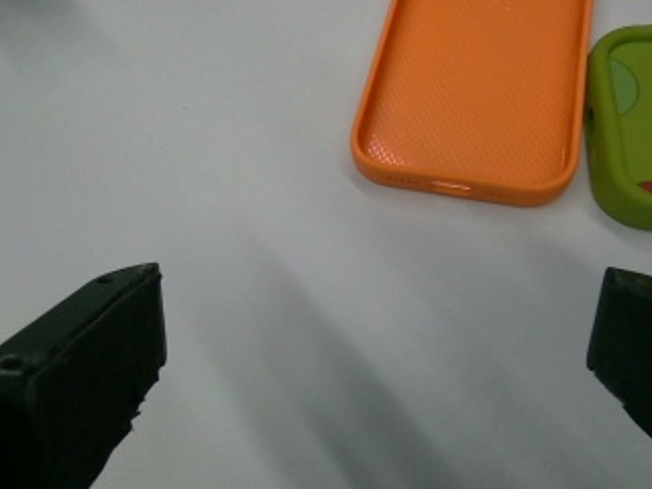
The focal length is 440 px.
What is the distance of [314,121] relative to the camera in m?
0.179

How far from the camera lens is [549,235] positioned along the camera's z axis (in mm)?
141

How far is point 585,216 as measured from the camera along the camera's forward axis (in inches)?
5.57

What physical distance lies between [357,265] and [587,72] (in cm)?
10.8

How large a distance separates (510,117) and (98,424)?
0.157 meters

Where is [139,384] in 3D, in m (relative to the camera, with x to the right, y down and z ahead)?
(-0.032, 0.024, 0.076)

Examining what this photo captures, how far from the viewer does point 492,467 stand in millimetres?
119

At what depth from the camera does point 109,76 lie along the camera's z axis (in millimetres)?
216

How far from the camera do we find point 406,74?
0.178 meters

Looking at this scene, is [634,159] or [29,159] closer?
[634,159]

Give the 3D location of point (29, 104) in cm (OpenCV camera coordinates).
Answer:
(-14.6, -6.9, 21.9)

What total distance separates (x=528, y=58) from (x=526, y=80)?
1.1 cm

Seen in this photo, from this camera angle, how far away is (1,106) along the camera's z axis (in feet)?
0.732

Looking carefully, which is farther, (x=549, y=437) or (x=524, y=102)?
(x=524, y=102)

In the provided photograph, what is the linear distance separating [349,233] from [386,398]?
56 millimetres

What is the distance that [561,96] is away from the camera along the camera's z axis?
0.159 meters

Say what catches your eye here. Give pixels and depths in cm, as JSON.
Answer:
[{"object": "orange phone case", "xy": [473, 96], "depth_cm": 16.7}]
